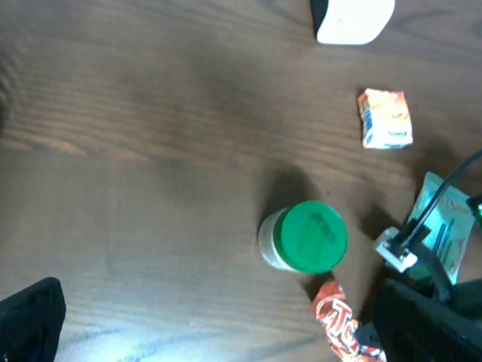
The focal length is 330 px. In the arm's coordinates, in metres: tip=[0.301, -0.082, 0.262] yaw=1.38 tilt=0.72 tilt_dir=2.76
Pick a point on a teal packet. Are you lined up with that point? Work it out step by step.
Teal packet: pixel (449, 222)
Going straight down, the gripper lands at: (175, 272)
Gap right in the image ≈ 0.321 m
Gap up in the image ≈ 0.058 m
Image right, in the arm's axes = (cos(yaw), sin(yaw)) = (cos(1.38), sin(1.38)) = (0.190, 0.982)
Image up, in the arm's axes = (-sin(yaw), cos(yaw)) = (-0.982, 0.190)
Move = gap right · image right + gap up · image up = 0.321 · (0.190, 0.982) + 0.058 · (-0.982, 0.190) = (0.004, 0.326) m
Target = tip + move = (0.301, -0.082) + (0.004, 0.326) = (0.305, 0.244) m
Distance to move = √(0.004² + 0.326²) = 0.326 m
Lined up (within 0.02 m)? 0.326 ≥ 0.02, so no
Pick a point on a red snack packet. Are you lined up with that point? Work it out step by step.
Red snack packet: pixel (330, 310)
Going straight down, the gripper lands at: (175, 272)
Gap right in the image ≈ 0.165 m
Gap up in the image ≈ -0.038 m
Image right, in the arm's axes = (cos(yaw), sin(yaw)) = (cos(1.38), sin(1.38)) = (0.190, 0.982)
Image up, in the arm's axes = (-sin(yaw), cos(yaw)) = (-0.982, 0.190)
Move = gap right · image right + gap up · image up = 0.165 · (0.190, 0.982) + (-0.038) · (-0.982, 0.190) = (0.069, 0.155) m
Target = tip + move = (0.301, -0.082) + (0.069, 0.155) = (0.370, 0.073) m
Distance to move = √(0.069² + 0.155²) = 0.170 m
Lined up (within 0.02 m)? 0.170 ≥ 0.02, so no
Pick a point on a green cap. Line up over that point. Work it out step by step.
Green cap: pixel (310, 230)
Going straight down, the gripper lands at: (175, 272)
Gap right in the image ≈ 0.117 m
Gap up in the image ≈ 0.039 m
Image right, in the arm's axes = (cos(yaw), sin(yaw)) = (cos(1.38), sin(1.38)) = (0.190, 0.982)
Image up, in the arm's axes = (-sin(yaw), cos(yaw)) = (-0.982, 0.190)
Move = gap right · image right + gap up · image up = 0.117 · (0.190, 0.982) + 0.039 · (-0.982, 0.190) = (-0.016, 0.122) m
Target = tip + move = (0.301, -0.082) + (-0.016, 0.122) = (0.285, 0.040) m
Distance to move = √((-0.016)² + 0.122²) = 0.123 m
Lined up before moving (within 0.02 m)? 0.123 ≥ 0.02, so no
